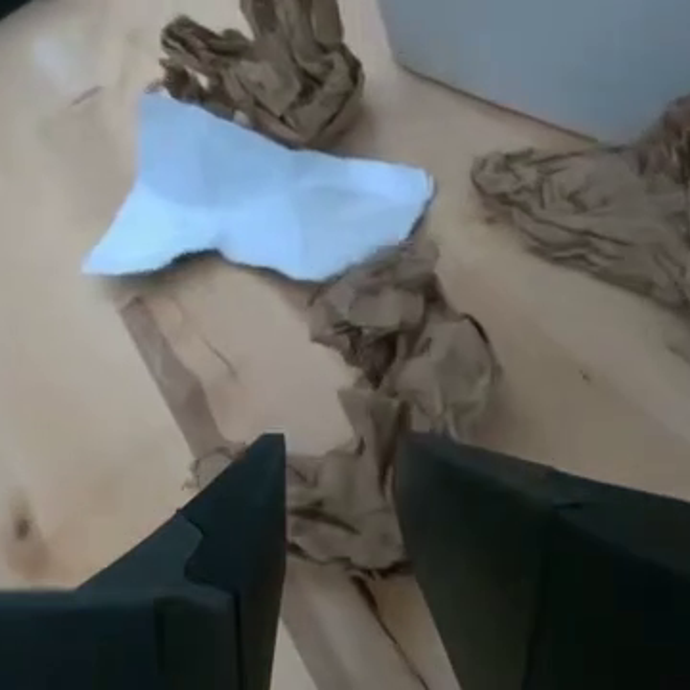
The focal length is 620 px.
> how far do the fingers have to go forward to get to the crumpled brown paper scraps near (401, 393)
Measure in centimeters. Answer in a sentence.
To be level with the crumpled brown paper scraps near (401, 393), the gripper must still advance 1.5 cm.
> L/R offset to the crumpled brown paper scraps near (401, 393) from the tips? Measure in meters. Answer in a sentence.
I need to move sideways to line up with the crumpled brown paper scraps near (401, 393), and the move is 0.013 m to the right.
